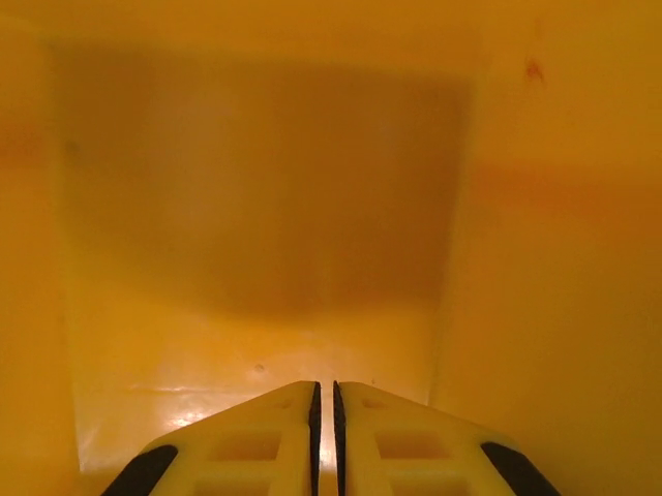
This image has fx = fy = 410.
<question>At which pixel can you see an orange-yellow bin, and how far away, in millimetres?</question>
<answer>259,207, 101 mm</answer>
